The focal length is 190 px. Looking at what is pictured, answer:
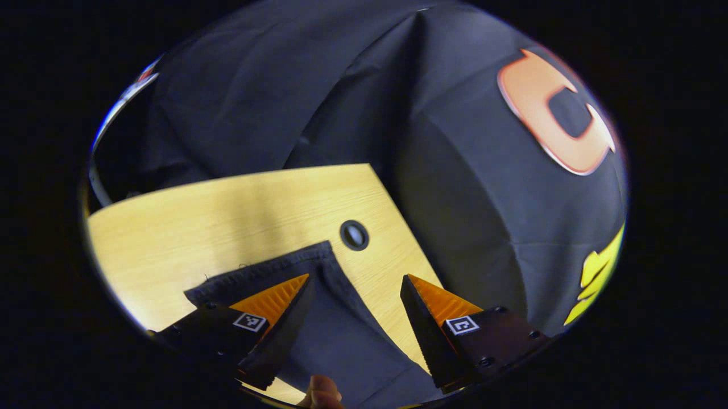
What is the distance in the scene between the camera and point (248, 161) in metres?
0.53

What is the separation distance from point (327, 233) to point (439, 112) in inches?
12.36

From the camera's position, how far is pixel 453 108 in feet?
0.83

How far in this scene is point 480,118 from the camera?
0.744 ft

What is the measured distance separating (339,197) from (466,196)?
8.91 inches

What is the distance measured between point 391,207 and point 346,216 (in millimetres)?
120

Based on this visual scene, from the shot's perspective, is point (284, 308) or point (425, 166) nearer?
point (284, 308)

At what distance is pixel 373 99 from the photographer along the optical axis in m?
0.37

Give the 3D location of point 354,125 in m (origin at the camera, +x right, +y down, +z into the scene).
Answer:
(-0.022, -0.254, 0.441)

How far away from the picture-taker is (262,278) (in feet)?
0.57

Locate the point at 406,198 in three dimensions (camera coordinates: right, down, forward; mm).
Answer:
(95, -26, 382)

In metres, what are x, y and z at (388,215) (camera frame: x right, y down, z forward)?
(0.054, 0.014, 0.367)

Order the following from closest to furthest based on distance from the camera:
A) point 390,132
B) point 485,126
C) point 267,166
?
point 485,126, point 390,132, point 267,166

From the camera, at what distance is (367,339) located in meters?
0.20

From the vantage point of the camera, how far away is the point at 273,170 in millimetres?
599

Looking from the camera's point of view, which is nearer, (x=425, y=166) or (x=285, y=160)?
(x=425, y=166)

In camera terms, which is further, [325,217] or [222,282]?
[325,217]

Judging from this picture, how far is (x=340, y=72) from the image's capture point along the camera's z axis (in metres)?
0.33

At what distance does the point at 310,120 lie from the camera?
18.52 inches

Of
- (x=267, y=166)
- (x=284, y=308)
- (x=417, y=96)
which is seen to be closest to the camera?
(x=284, y=308)

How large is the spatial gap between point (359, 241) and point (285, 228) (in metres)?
0.12

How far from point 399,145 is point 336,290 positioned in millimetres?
330

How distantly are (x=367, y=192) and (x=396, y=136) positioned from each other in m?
0.15
